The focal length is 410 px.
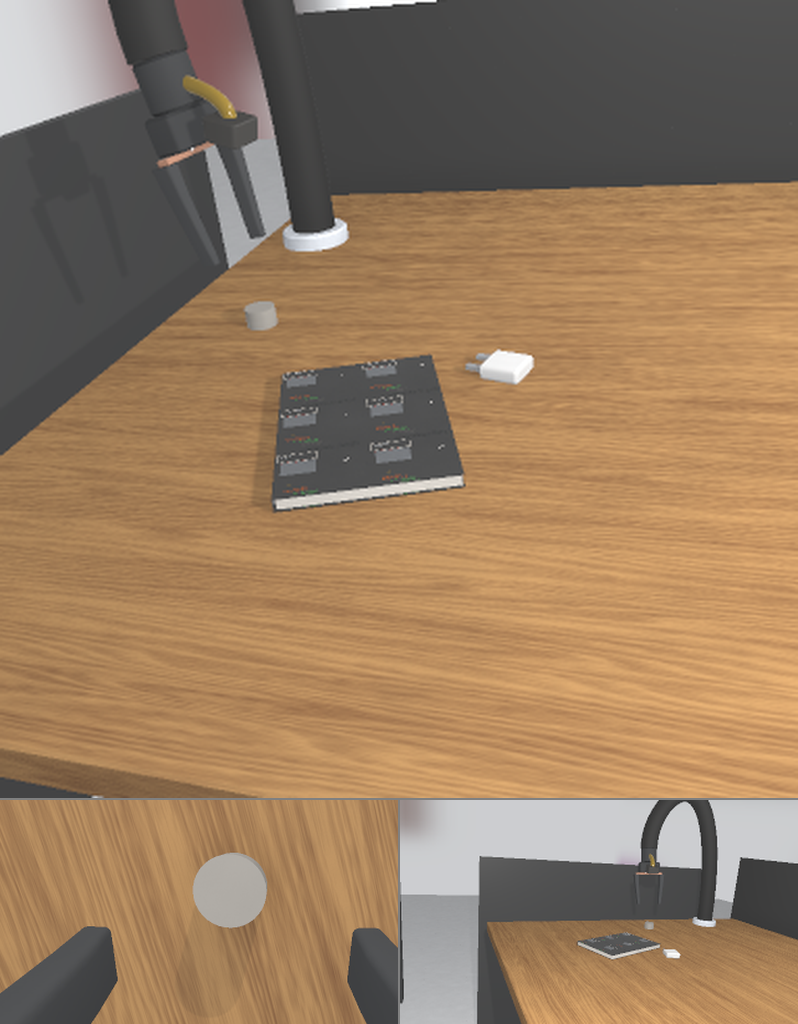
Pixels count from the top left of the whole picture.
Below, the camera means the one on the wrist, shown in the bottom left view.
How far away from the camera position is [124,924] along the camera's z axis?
217 millimetres

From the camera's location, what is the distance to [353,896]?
0.193m

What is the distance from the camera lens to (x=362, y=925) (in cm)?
19.5

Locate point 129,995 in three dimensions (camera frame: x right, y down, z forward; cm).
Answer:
(-3.6, 4.5, 22.3)

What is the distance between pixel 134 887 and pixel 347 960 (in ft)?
0.372

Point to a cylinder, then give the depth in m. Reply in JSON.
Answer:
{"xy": [230, 890], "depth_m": 0.182}

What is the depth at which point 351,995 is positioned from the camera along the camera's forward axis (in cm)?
20.2

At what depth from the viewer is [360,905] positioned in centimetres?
19.3

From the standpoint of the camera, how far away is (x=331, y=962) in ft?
0.658

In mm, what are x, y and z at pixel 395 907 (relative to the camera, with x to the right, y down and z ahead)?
(96, -3, 190)

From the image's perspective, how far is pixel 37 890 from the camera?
0.221 m

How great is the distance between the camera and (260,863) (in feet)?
0.651
